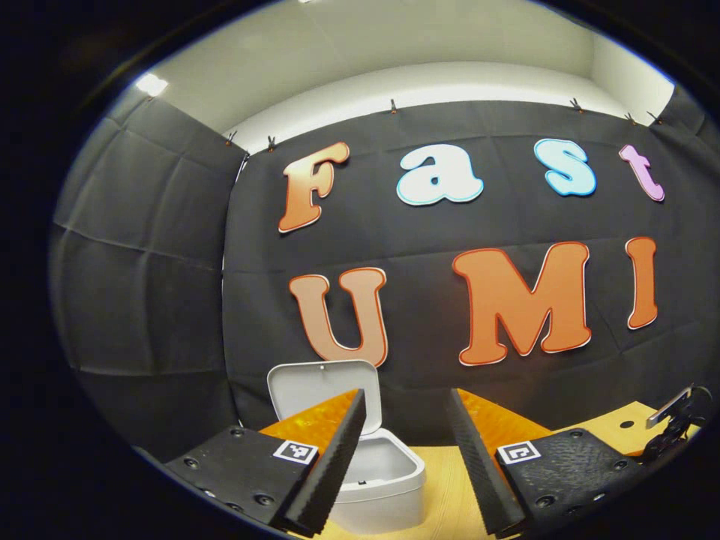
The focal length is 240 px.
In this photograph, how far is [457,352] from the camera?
55.7 centimetres

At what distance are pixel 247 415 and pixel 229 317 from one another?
0.44 m

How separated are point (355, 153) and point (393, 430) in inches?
42.92

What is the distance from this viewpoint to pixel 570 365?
0.41 meters

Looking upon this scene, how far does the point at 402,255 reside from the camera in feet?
2.13

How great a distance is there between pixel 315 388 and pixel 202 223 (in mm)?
788

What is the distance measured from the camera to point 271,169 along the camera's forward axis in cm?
95.3

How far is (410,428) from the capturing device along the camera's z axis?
0.59 metres

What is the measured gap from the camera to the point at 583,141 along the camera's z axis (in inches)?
16.57

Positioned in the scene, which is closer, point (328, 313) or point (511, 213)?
point (511, 213)

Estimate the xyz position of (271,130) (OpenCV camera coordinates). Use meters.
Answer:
(-0.549, -0.880, 1.088)

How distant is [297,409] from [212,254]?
0.73 metres

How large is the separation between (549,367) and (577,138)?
33.52 inches

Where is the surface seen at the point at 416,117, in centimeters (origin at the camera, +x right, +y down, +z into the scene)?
(17.6, -64.6, 70.6)

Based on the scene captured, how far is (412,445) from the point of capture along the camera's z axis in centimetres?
58.6

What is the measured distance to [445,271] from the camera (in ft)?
1.94

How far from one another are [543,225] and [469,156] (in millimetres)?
329

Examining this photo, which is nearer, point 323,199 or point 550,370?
point 550,370

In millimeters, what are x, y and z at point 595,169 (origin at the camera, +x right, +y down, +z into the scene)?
(700, -376, 405)

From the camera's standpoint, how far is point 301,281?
2.528ft

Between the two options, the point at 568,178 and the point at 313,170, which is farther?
the point at 313,170
